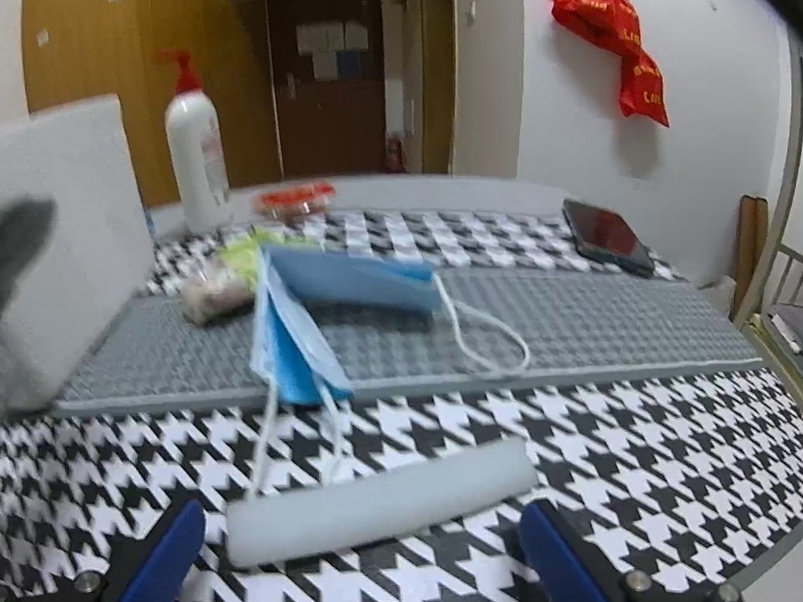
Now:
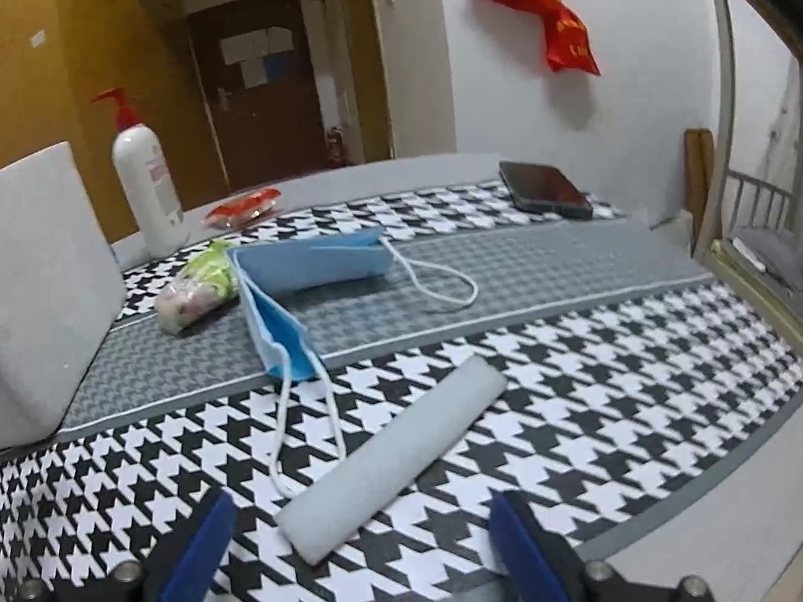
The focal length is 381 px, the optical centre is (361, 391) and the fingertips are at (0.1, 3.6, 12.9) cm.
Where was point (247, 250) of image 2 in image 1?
[284, 252]
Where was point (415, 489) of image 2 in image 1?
[432, 560]
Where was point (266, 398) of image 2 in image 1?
[282, 419]
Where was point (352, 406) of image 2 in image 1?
[378, 449]
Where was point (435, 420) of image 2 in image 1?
[470, 488]
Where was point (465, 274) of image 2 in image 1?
[518, 327]
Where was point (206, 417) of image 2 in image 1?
[213, 426]
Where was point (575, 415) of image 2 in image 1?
[614, 502]
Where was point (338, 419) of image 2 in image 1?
[356, 461]
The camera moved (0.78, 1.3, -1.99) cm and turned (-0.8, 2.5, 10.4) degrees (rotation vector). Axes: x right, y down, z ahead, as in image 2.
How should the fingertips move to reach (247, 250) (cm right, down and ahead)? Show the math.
Match in image 1: (284, 252)
Lens distortion: small
With the camera's turn undone = (284, 252) rotated by (0.8, -2.5, -10.4) degrees = (241, 262)
Parallax in y = 262 - 250 = 12 px
Pixels from centre = 262 - 391 = -129 px
Depth = (focal length × move down - pixels from centre × move ahead) / parallax = (381 × 1.3 - (-129) × (-1.99)) / 12 = (495.3 - 256.71) / 12 = 238.59 / 12 = 19.9 cm
Right of the camera ≈ -6.4 cm
Down from the camera ≈ -8.0 cm
From the fingertips = (right, down, depth) - fingertips = (-6.4, -8.0, 19.9) - (0.1, 3.6, 12.9) = (-6.5, -11.6, 7.0) cm
Would the fingertips close on that exact spot? no
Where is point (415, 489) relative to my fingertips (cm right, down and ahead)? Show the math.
Match in image 1: (432, 560)
Lens distortion: too large to triangulate
Depth by eye ≈ 13.5 cm
Right of the camera ≈ 2.0 cm
Down from the camera ≈ 3.6 cm
From the fingertips = (right, down, depth) - fingertips = (2.0, 3.6, 13.5) - (0.1, 3.6, 12.9) = (1.9, 0.0, 0.6) cm
Would the fingertips close on that exact spot? maybe
